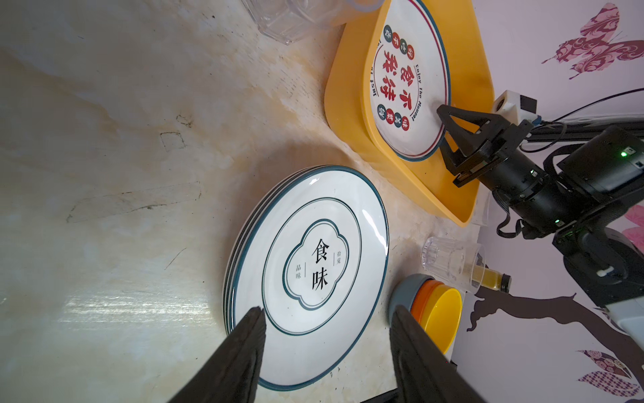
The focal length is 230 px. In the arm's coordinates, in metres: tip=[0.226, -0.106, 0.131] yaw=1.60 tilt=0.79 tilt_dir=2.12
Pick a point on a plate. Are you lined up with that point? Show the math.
Plate: at (410, 70)
Where the gripper would land, going straight down: (241, 259)
Error right in the picture ≈ 0.243 m
Error up in the picture ≈ 0.183 m
Picture right, in the arm's axes = (cos(yaw), sin(yaw)) = (cos(1.60), sin(1.60)) = (-0.029, 1.000)
Picture up, in the arm's axes = (-sin(yaw), cos(yaw)) = (-1.000, -0.029)
Move = error right × picture right + error up × picture up = 0.243 × (-0.029, 1.000) + 0.183 × (-1.000, -0.029) = (-0.190, 0.238) m
Goal = tip + move = (0.226, -0.106) + (-0.190, 0.238) = (0.036, 0.132) m
Distance to move = √((-0.190)² + 0.238²) = 0.305 m
Lined up (within 0.02 m)? 0.305 ≥ 0.02, so no
